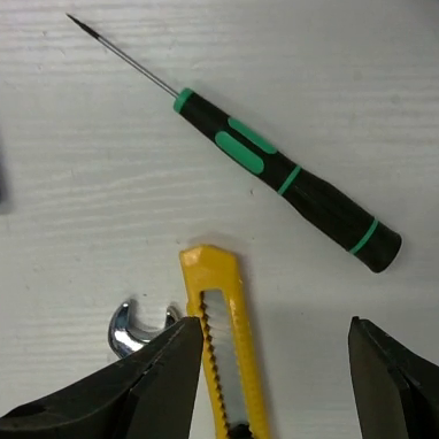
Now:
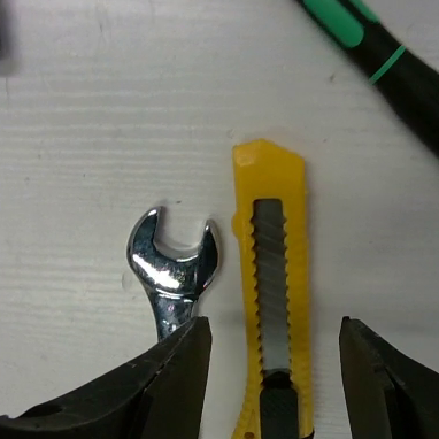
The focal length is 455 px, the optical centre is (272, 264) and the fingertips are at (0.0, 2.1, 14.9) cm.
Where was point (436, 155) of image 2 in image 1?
[339, 245]
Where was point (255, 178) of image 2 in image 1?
[200, 274]
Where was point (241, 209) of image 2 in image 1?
[192, 299]
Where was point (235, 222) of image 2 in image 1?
[188, 309]
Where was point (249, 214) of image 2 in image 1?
[198, 302]
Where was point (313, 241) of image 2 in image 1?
[252, 320]
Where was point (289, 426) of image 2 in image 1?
out of view
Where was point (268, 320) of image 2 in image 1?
[225, 384]
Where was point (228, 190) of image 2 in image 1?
[180, 284]
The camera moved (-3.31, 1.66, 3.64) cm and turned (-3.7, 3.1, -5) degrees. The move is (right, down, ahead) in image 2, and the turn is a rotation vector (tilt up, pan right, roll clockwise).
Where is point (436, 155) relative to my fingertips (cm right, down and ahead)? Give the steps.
Match in image 1: (339, 245)
Lens distortion: small
With the camera's turn undone = (339, 245) rotated by (3.7, -3.1, 5) degrees = (317, 221)
Disparity in x = 317 - 436 = -119 px
Pixels from centre = 317 - 272 = 45 px
Depth = (focal length * move right - pixels from centre * move ahead) / disparity = (455 * (-3.31) - 45 * 3.64) / (-119) = (-1506.05 - 163.8) / (-119) = -1669.85 / (-119) = 14.0 cm
Right of the camera = (x - centre x) * depth / focal length = (436 - 272) * 14.0 / 455 = 5.0 cm
Down from the camera = (y - centre y) * depth / focal length = (155 - 264) * 14.0 / 455 = -3.4 cm
From the fingertips = (right, down, depth) - fingertips = (5.0, -3.4, 14.0) - (0.0, 2.1, 14.9) = (5.0, -5.5, -0.9) cm
Would the fingertips close on that exact spot? no
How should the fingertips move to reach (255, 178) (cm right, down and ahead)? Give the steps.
Match in image 1: (200, 274)
Lens distortion: small
With the camera's turn undone = (200, 274) rotated by (3.7, -3.1, 5) degrees = (175, 237)
Disparity in x = 175 - 255 = -80 px
Pixels from centre = 175 - 272 = -97 px
Depth = (focal length * move right - pixels from centre * move ahead) / disparity = (455 * (-3.31) - (-97) * 3.64) / (-80) = (-1506.05 - (-353.08)) / (-80) = -1152.97 / (-80) = 14.4 cm
Right of the camera = (x - centre x) * depth / focal length = (255 - 272) * 14.4 / 455 = -0.5 cm
Down from the camera = (y - centre y) * depth / focal length = (178 - 264) * 14.4 / 455 = -2.7 cm
From the fingertips = (right, down, depth) - fingertips = (-0.5, -2.7, 14.4) - (0.0, 2.1, 14.9) = (-0.5, -4.8, -0.5) cm
Would the fingertips close on that exact spot? no
